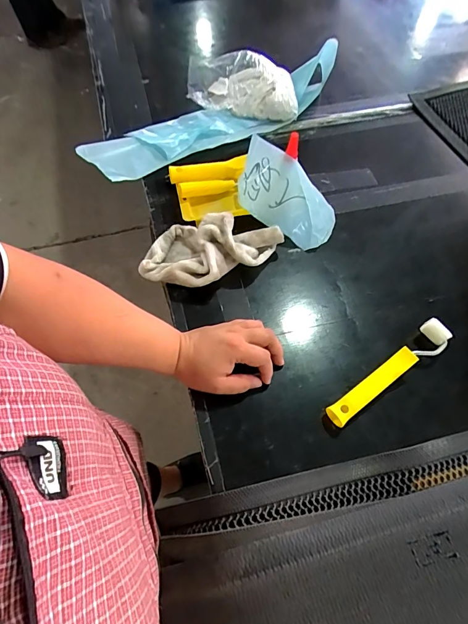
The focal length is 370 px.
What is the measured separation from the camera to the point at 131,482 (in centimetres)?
34.5

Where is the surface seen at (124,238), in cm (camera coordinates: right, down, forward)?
(-51.6, -34.8, 173.1)

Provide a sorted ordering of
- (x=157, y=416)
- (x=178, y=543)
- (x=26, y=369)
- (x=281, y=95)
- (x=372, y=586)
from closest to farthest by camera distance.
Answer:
(x=26, y=369), (x=372, y=586), (x=178, y=543), (x=281, y=95), (x=157, y=416)

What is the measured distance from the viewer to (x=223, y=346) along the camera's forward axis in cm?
43.5

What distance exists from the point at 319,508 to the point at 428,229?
0.472 meters

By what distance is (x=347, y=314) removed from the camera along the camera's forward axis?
1.760 ft

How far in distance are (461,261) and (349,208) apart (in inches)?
7.71

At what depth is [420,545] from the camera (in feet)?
1.217

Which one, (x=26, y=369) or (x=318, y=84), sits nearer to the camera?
(x=26, y=369)

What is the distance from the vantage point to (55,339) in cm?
35.6

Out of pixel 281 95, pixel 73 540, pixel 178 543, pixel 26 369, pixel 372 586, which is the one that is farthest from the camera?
pixel 281 95

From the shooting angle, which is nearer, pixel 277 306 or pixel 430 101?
pixel 277 306

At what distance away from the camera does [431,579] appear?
1.169ft

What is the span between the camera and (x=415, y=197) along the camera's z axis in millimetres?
648

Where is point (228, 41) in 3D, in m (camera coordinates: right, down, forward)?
(-0.016, -0.831, 1.128)

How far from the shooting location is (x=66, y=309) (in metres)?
0.346

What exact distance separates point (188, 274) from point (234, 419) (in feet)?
0.672

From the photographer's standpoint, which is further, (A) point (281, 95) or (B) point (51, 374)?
(A) point (281, 95)

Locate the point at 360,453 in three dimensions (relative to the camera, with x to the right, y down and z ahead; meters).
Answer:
(0.151, 0.169, 0.438)

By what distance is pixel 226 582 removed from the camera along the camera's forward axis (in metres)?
0.353

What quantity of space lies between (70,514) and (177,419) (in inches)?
43.29

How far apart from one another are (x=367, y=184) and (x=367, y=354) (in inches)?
12.74

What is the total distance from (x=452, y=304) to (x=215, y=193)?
0.401 meters
